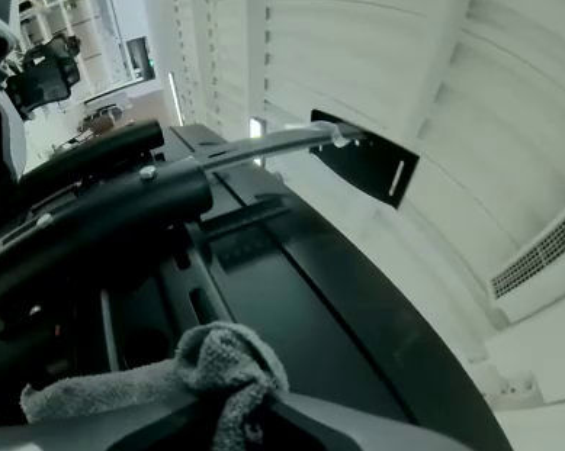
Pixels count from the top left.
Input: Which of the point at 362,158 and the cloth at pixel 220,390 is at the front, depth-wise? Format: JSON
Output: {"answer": "cloth at pixel 220,390"}
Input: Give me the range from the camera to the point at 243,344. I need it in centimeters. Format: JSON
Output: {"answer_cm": 8.9}
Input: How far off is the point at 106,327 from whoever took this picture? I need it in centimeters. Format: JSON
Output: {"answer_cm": 10.9}
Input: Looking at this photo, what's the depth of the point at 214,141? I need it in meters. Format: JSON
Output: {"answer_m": 0.613}
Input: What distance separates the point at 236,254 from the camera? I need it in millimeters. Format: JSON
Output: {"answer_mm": 282}
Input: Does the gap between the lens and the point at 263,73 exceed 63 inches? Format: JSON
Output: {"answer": true}
